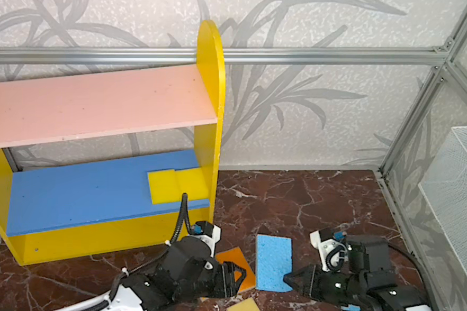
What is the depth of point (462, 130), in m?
0.816
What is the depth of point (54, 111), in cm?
77.6
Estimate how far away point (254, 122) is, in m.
1.153
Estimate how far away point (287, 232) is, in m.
1.092
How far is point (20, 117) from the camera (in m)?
0.759
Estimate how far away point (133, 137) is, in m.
1.194
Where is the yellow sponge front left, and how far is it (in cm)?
(164, 189), 96.3 cm
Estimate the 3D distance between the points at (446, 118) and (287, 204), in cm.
46.0
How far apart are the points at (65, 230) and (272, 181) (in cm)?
63.9
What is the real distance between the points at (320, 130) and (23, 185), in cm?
86.3
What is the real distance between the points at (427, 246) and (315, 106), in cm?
50.4
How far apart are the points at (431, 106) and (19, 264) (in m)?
1.180
